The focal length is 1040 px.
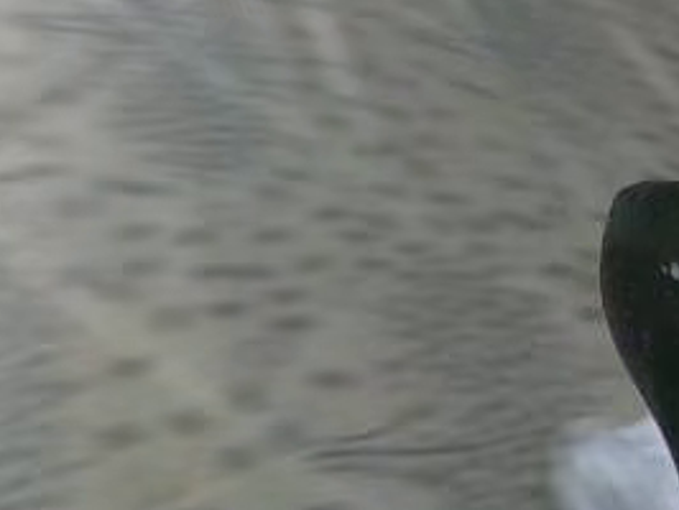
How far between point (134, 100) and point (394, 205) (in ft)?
0.27

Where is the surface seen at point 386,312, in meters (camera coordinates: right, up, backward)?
(0.012, -0.015, -0.282)

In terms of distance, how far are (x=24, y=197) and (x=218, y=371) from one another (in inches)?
2.65

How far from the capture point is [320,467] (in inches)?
9.57

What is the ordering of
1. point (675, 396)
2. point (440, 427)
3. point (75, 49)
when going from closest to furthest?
1. point (675, 396)
2. point (440, 427)
3. point (75, 49)

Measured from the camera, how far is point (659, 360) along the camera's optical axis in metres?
0.10

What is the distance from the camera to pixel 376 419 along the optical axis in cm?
25.8

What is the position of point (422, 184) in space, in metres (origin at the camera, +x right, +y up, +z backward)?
(0.025, 0.022, -0.322)

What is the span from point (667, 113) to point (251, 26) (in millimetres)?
168

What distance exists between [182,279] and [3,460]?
0.222 feet

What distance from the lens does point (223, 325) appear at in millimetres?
258

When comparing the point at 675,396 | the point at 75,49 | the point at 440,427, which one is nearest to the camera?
the point at 675,396

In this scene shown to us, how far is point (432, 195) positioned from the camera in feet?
1.05

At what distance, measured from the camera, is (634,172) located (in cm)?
37.2

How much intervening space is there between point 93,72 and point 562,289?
15.2cm

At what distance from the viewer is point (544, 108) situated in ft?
1.24

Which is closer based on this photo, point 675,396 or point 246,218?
point 675,396

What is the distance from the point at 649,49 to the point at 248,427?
0.901ft

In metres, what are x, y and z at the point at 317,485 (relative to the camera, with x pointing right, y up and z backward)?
(-0.005, -0.051, -0.240)

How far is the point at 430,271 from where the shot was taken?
29.8 cm

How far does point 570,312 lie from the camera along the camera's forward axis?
12.20 inches

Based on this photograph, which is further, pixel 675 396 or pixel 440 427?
pixel 440 427
